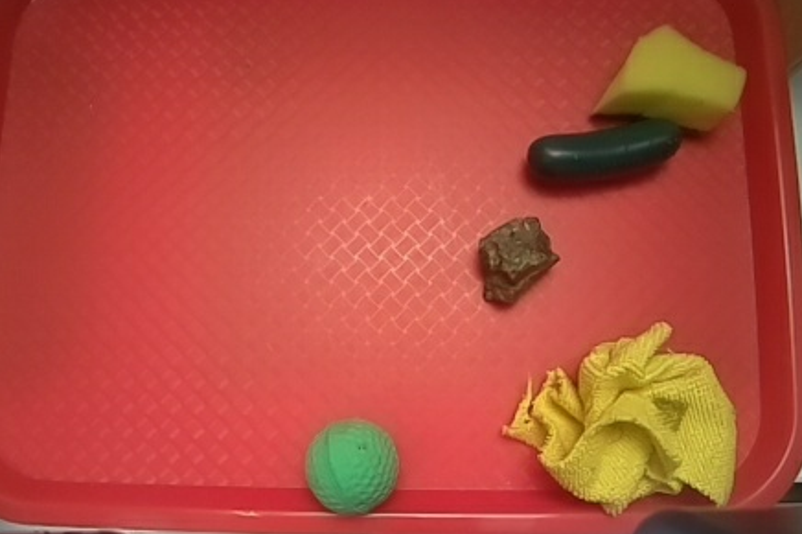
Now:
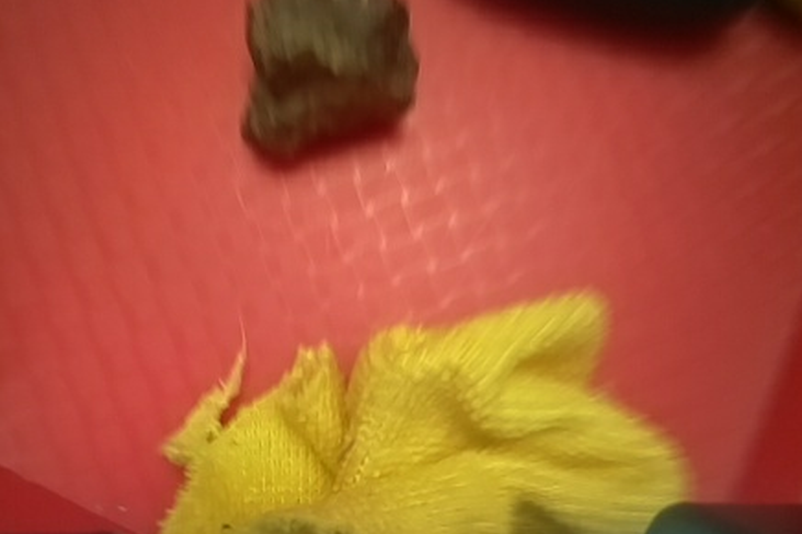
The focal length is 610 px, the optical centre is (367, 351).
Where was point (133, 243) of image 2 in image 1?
[460, 367]
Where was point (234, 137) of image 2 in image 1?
[483, 303]
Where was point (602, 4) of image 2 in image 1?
[612, 176]
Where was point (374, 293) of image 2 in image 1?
[572, 343]
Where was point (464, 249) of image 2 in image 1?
[601, 307]
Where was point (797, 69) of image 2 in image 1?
[710, 154]
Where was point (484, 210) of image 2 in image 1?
[602, 286]
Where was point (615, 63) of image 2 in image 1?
[627, 195]
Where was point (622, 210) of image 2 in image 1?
[660, 259]
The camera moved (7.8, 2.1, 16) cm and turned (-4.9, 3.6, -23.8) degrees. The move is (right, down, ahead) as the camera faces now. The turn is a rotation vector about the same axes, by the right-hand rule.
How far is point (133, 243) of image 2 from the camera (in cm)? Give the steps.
Same point in image 1: (460, 367)
Lens distortion: small
With the camera's turn undone = (460, 367) rotated by (4.9, -3.6, 23.8) degrees = (419, 344)
Shift in x = 419 - 133 = 286 px
Pixels from centre = 419 - 367 = 52 px
Depth = (focal length * move right - pixels from centre * move ahead) / shift = (610 * 7.8 - 52 * 16) / 286 = (4758 - 832) / 286 = 3926 / 286 = 13.7 cm
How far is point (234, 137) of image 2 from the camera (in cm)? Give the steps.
Same point in image 1: (483, 303)
Lens distortion: small
With the camera's turn undone = (483, 303) rotated by (4.9, -3.6, 23.8) degrees = (466, 295)
Shift in x = 466 - 234 = 232 px
Pixels from centre = 466 - 367 = 99 px
Depth = (focal length * move right - pixels from centre * move ahead) / shift = (610 * 7.8 - 99 * 16) / 232 = (4758 - 1584) / 232 = 3174 / 232 = 13.7 cm
